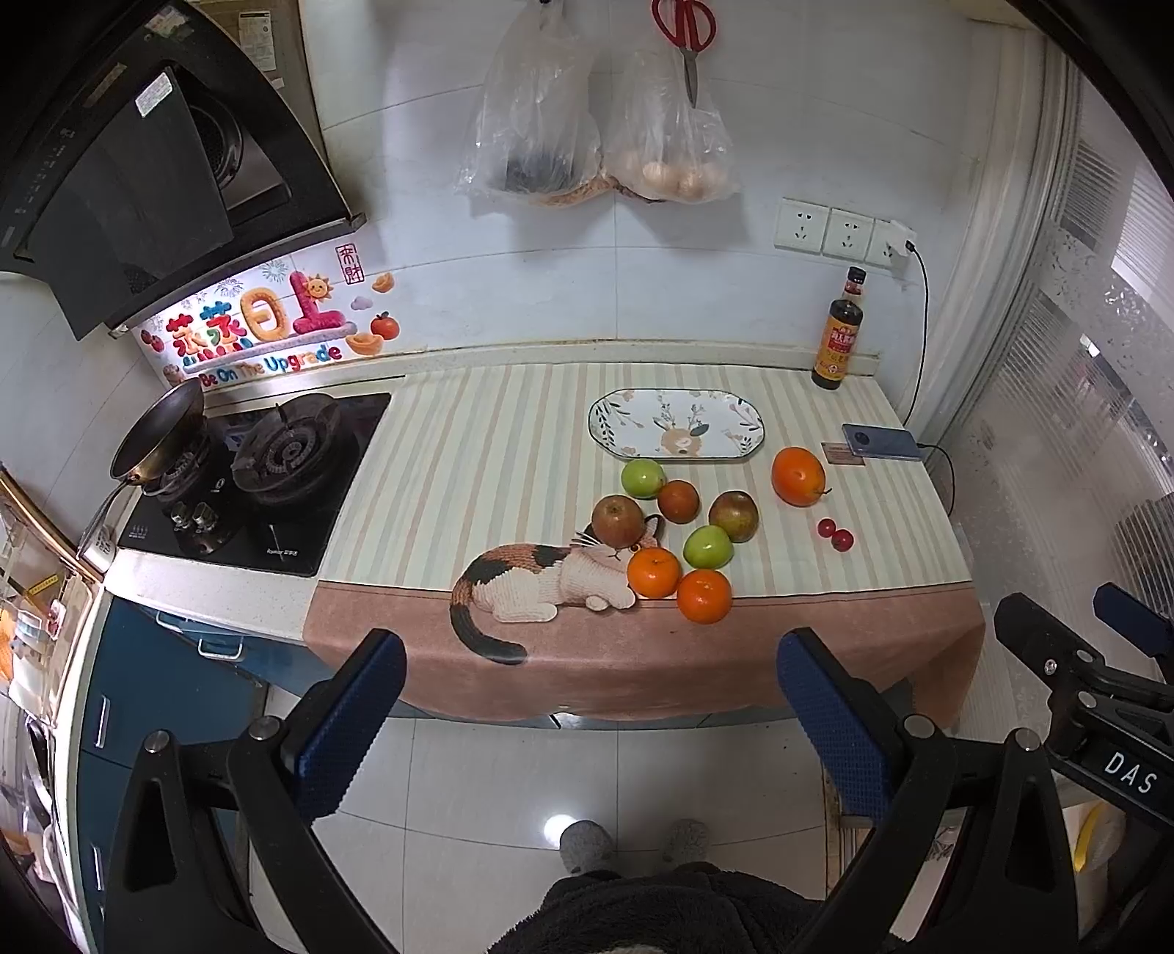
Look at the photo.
Check the length of the oval plate. (Unit: inches)
11.0 inches.

